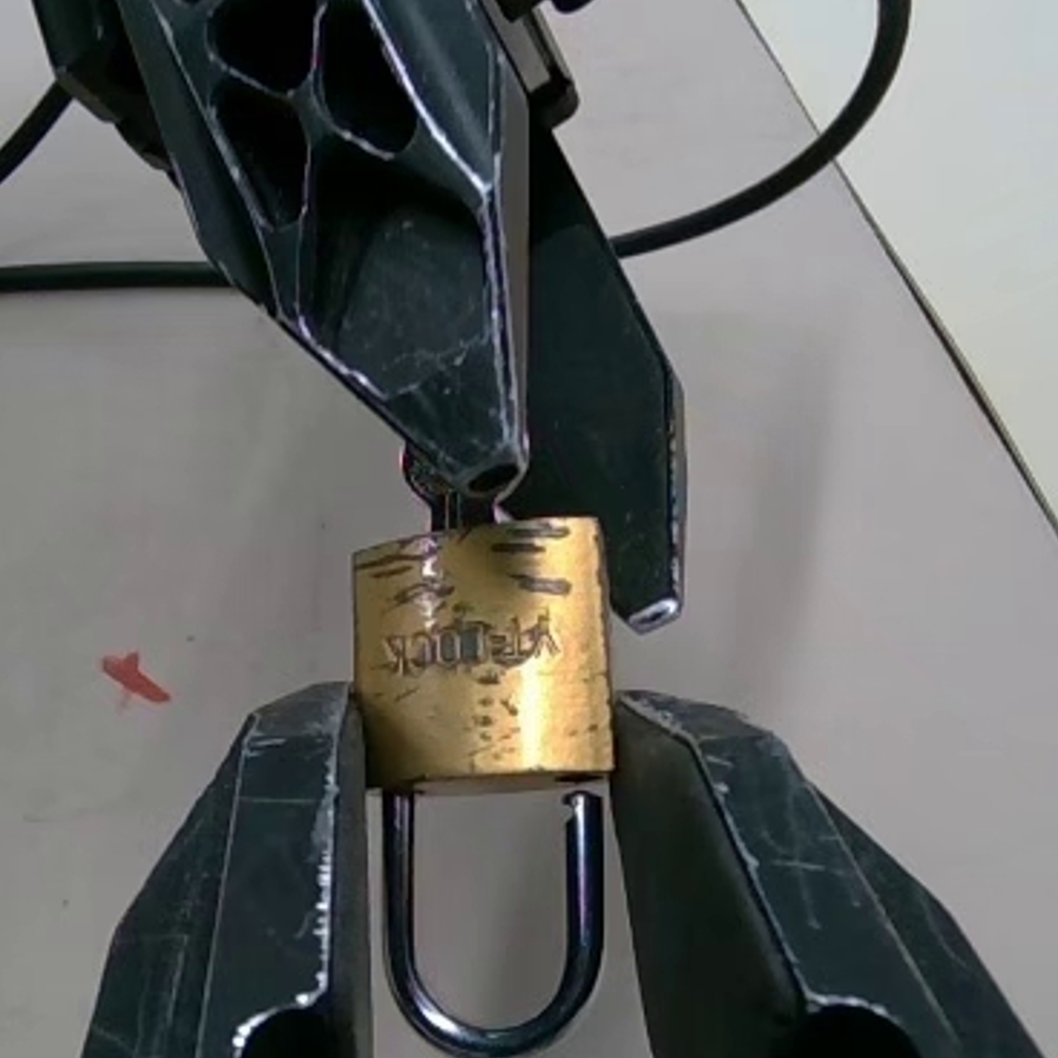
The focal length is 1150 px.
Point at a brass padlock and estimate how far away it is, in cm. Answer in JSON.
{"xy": [481, 619], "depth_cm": 10.3}
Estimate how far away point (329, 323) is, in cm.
9.8
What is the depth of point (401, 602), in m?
0.105
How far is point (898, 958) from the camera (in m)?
0.066
